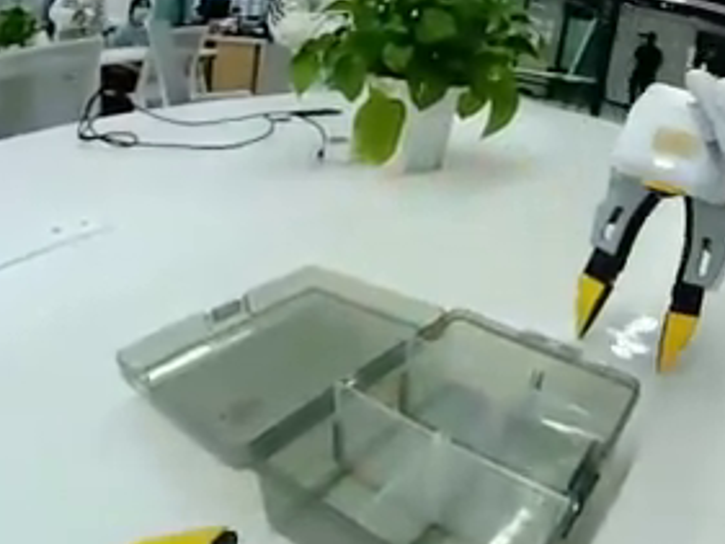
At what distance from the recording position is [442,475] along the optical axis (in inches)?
8.80

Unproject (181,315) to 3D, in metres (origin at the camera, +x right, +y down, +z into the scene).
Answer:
(-0.133, 0.029, 0.381)

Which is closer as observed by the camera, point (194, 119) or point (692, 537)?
point (692, 537)

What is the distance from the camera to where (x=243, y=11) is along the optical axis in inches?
195.08

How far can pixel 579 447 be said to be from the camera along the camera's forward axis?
269mm

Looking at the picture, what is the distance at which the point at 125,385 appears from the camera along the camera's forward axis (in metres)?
0.306

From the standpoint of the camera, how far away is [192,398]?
0.257 metres

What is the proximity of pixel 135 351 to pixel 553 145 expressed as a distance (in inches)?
40.90

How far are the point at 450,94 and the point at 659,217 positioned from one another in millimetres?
356

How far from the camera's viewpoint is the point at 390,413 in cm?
22.2

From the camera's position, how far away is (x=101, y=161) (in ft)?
2.414

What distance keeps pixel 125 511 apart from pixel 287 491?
0.097 metres

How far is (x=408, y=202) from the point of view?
0.645 m

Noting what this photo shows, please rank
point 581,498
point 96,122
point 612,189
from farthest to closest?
point 96,122 → point 612,189 → point 581,498

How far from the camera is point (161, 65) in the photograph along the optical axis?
1.789 metres

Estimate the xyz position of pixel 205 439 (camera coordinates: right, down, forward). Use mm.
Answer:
(-74, 71, 229)

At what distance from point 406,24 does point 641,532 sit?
644mm

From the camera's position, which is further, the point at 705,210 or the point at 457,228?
the point at 457,228

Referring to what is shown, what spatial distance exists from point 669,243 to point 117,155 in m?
0.796

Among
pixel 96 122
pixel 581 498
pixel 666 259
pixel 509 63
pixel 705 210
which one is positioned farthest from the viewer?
pixel 96 122

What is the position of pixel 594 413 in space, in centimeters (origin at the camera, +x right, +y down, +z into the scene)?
(12.1, 7.7, 26.4)

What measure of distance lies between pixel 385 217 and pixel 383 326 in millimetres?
269

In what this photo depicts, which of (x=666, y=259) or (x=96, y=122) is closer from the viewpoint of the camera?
(x=666, y=259)
